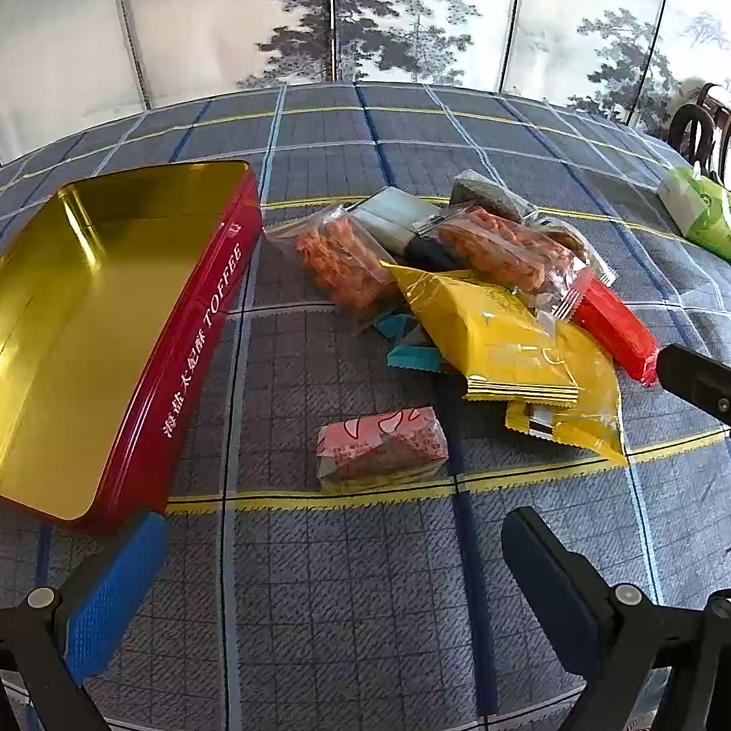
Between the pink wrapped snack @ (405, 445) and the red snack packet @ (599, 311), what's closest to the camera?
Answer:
pink wrapped snack
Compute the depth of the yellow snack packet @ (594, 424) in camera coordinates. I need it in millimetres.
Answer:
164
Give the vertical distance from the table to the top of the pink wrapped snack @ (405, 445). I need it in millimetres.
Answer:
31
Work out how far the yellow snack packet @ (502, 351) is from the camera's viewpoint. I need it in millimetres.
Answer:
153
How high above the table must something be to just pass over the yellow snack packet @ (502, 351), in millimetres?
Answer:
49
